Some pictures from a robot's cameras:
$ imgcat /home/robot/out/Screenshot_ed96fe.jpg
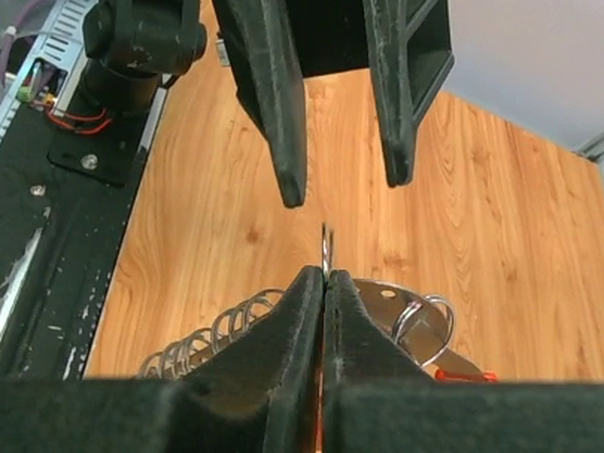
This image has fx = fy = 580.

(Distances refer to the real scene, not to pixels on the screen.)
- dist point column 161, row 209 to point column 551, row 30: 62.0 cm
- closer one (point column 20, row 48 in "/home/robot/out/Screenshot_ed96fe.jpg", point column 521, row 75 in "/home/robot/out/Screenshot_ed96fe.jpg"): point column 20, row 48 in "/home/robot/out/Screenshot_ed96fe.jpg"
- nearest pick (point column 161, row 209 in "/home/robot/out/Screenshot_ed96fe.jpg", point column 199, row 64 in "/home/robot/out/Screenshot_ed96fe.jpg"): point column 161, row 209 in "/home/robot/out/Screenshot_ed96fe.jpg"
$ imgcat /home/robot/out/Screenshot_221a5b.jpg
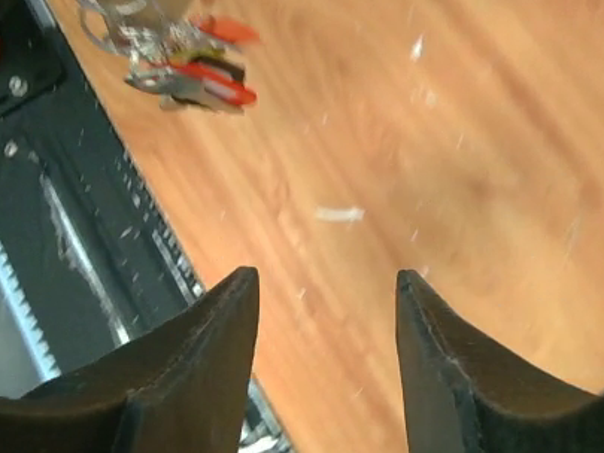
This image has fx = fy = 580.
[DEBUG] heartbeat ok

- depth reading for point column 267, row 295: 41.1 cm
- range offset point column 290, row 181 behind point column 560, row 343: 5.6 cm
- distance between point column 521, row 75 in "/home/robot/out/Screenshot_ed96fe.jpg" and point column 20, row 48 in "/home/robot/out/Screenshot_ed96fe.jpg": 69.5 cm
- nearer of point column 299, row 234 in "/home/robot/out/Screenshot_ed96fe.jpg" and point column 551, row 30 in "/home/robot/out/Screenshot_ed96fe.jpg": point column 299, row 234 in "/home/robot/out/Screenshot_ed96fe.jpg"
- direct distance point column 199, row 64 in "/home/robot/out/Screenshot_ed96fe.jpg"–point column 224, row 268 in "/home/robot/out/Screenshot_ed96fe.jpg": 24.8 cm
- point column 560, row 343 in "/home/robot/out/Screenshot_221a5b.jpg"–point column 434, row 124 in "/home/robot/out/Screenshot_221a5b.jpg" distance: 17.2 cm
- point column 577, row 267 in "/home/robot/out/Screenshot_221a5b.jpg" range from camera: 37.4 cm
